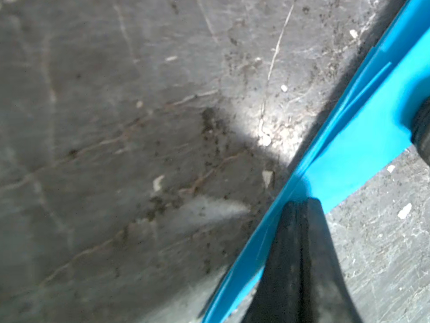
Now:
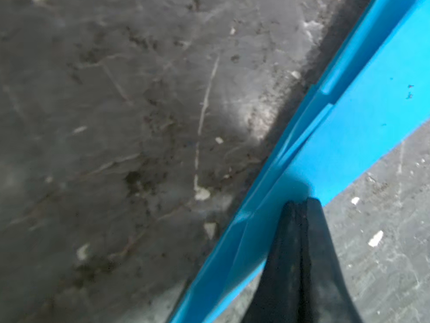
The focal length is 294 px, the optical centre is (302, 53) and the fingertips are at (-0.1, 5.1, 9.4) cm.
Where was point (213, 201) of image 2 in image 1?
[273, 149]
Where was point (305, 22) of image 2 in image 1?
out of view
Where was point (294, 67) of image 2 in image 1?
[352, 26]
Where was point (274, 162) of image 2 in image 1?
[335, 117]
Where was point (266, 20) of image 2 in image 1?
out of view
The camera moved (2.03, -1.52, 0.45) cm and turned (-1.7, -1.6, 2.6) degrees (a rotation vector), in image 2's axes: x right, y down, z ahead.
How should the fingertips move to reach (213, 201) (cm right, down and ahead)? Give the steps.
Same point in image 1: (273, 149)
Lens distortion: small
Corrected for the turn = (273, 149) rotated by (1.7, 1.6, -2.6) degrees = (286, 140)
Shift in x = 286 − 213 = 73 px
Pixels from centre = 286 − 302 = -16 px
Depth = (focal length × move right − pixels from centre × move ahead) ÷ shift = (294 × 2.03 − (-16) × 0.45) ÷ 73 = (596.82 − (-7.2)) ÷ 73 = 604.02 ÷ 73 = 8.3 cm
Right of the camera ≈ -2.5 cm
Down from the camera ≈ 3.9 cm
From the fingertips = (right, down, depth) − fingertips = (-2.5, 3.9, 8.3) − (-0.1, 5.1, 9.4) = (-2.4, -1.2, -1.1) cm
Is that point where the fingertips would close? maybe
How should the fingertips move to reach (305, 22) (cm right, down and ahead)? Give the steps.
Same point in image 1: out of view, so can't triangulate
Estimated depth ≈ 8.4 cm
Right of the camera = (x − centre x) × depth ÷ focal length = (305 − 302) × 8.4 ÷ 294 = 0.1 cm
Down from the camera = (y − centre y) × depth ÷ focal length = (22 − 53) × 8.4 ÷ 294 = -0.9 cm
From the fingertips = (right, down, depth) − fingertips = (0.1, -0.9, 8.4) − (-0.1, 5.1, 9.4) = (0.2, -6.0, -1.0) cm
Is that point where the fingertips would close? no
